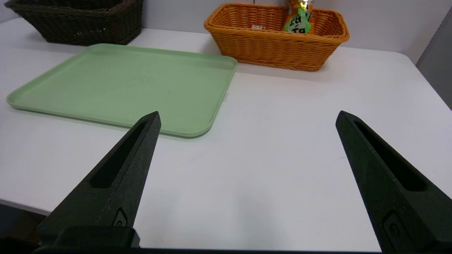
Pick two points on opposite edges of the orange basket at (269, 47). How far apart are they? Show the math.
Real size ≈ 26.0 cm
Edge pixels: (210, 32), (343, 42)
Apparent size = √((343 - 210)² + (42 - 32)²) = 133 px
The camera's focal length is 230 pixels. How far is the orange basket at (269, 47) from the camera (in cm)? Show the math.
Depth = focal length × real size / apparent size = 230 × 26.0 / 133 = 45.0 cm
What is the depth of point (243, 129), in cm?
36.7
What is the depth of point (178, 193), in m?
0.280
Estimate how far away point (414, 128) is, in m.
0.370
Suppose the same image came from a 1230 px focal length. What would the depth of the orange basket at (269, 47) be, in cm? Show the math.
Depth = focal length × real size / apparent size = 1230 × 26.0 / 133 = 240.5 cm
